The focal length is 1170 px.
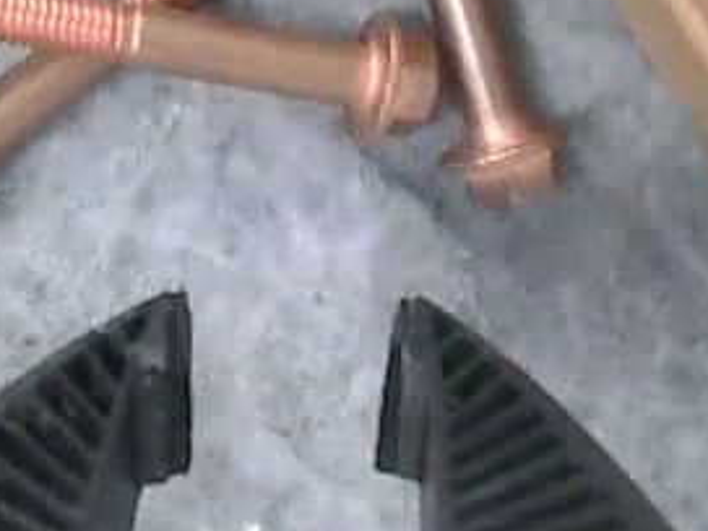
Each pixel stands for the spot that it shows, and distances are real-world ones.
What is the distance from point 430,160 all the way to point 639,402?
0.179 feet

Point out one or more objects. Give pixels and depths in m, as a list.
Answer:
- loose bolts (199, 42): 0.170 m

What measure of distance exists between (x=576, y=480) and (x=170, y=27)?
95 mm

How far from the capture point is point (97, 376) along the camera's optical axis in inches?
4.59

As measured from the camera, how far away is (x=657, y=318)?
0.653 feet

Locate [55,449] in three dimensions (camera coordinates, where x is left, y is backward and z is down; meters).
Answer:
(0.027, -0.107, 0.016)

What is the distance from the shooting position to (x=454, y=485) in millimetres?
105

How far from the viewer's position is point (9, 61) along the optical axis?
0.578ft

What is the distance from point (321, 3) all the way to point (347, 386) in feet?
0.20

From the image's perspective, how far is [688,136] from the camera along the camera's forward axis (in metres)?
0.19

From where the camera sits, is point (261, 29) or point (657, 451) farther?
point (657, 451)

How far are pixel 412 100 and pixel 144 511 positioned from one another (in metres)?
0.08

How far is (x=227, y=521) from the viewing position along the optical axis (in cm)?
19.8

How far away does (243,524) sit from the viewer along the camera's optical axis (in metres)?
0.20

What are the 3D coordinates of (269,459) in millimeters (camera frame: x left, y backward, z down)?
(14, -196, 32)

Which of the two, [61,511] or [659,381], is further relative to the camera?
[659,381]

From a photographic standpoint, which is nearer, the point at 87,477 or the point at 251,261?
the point at 87,477

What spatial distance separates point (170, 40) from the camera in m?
0.17
